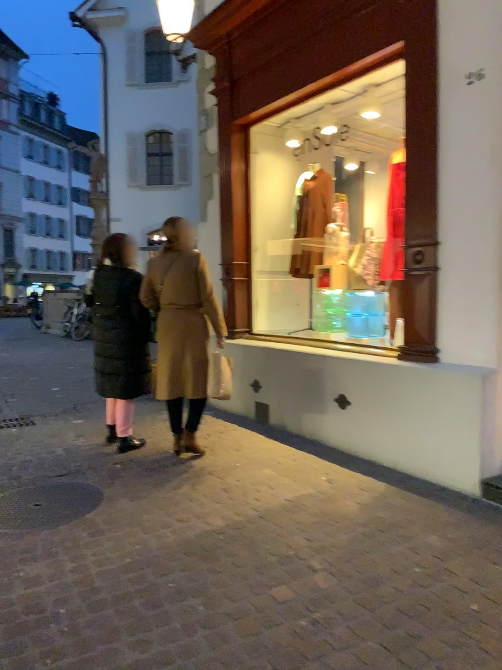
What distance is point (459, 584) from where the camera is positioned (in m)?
2.27

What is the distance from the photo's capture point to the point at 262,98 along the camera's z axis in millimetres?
4849

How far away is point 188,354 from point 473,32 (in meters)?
2.59

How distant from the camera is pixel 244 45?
16.2ft

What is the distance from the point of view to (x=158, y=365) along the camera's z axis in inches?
156

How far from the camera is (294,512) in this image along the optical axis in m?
3.00

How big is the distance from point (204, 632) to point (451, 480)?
1811 mm

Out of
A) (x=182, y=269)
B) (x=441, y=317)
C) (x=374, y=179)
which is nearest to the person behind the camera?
(x=441, y=317)

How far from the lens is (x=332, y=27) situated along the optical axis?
13.3ft

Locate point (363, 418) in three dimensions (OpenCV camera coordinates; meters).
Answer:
(0.76, 0.57, 3.84)

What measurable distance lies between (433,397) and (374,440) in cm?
59

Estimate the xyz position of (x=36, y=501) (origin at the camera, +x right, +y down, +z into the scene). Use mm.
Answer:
(-1246, 966, 3296)

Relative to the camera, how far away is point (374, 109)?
432 centimetres

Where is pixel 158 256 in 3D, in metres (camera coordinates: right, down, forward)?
(-0.64, -0.55, 3.95)

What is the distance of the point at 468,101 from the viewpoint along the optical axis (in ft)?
10.4

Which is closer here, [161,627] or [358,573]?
[161,627]

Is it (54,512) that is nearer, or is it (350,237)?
(54,512)

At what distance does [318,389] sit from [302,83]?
2.37 m

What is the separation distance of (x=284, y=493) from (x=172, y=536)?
0.75 m

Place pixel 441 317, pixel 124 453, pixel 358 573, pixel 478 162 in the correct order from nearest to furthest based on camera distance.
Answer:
pixel 358 573, pixel 478 162, pixel 441 317, pixel 124 453

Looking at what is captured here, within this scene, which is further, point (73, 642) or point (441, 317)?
point (441, 317)

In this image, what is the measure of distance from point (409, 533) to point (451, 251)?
1.62m

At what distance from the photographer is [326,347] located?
4.24m
